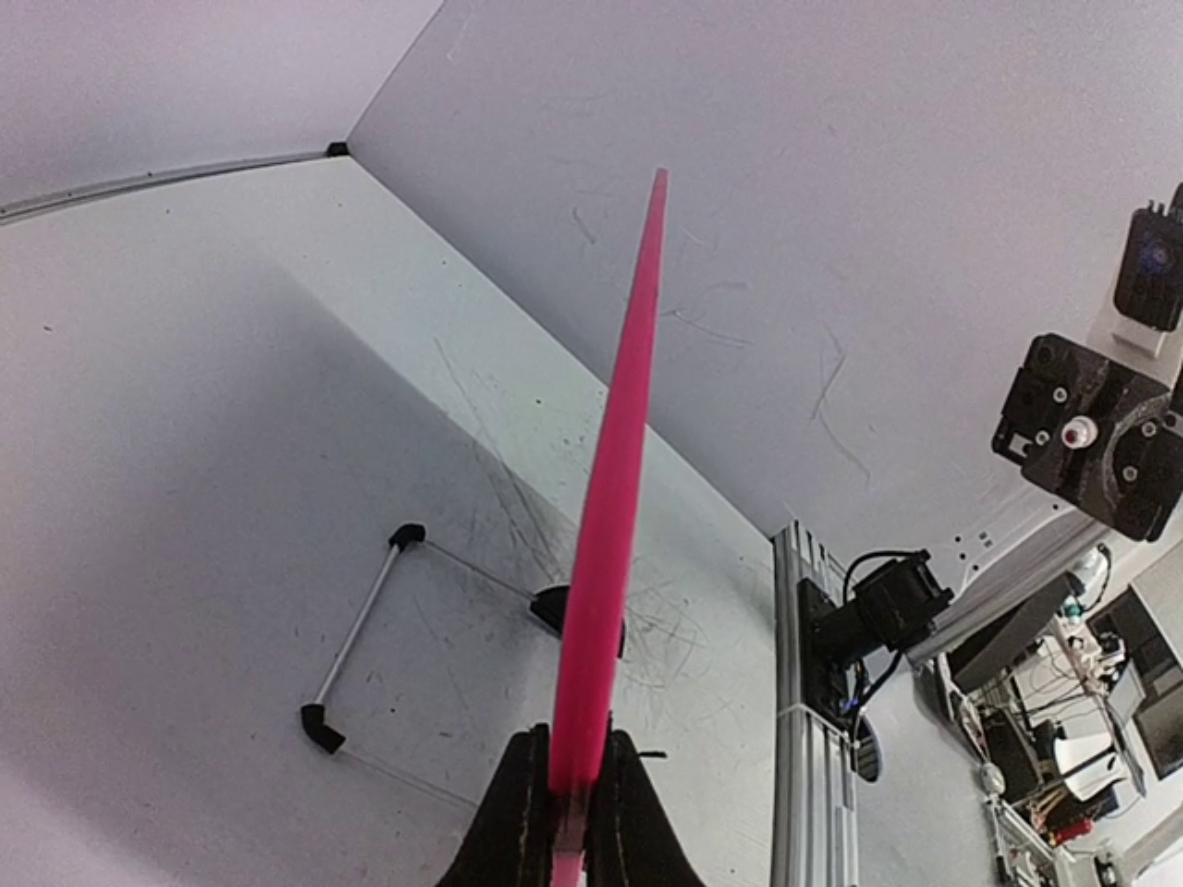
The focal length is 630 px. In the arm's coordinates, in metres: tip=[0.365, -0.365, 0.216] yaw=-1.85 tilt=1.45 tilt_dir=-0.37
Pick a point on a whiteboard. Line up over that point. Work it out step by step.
Whiteboard: pixel (444, 669)
Spot straight below the gripper: below the image
Offset right in the image: about 0.066 m
Offset up in the image: about 0.151 m
Image right, in the arm's axes = (cos(yaw), sin(yaw)) = (cos(-1.85), sin(-1.85)) = (-0.276, -0.961)
Image up, in the arm's axes = (-sin(yaw), cos(yaw)) = (0.961, -0.276)
Move = offset right * image right + offset up * image up = 0.066 * (-0.276, -0.961) + 0.151 * (0.961, -0.276) = (0.127, -0.105) m
New position = tip + move = (0.365, -0.365) + (0.127, -0.105) = (0.492, -0.470) m
Length of the move = sqrt(0.127^2 + (-0.105)^2) = 0.165 m
Lined up already (within 0.02 m)? 0.165 >= 0.02, so no
